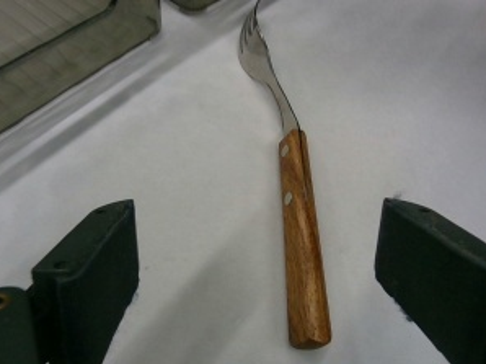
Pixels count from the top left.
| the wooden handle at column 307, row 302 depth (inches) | 5.1 |
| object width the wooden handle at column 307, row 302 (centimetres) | 1.4 |
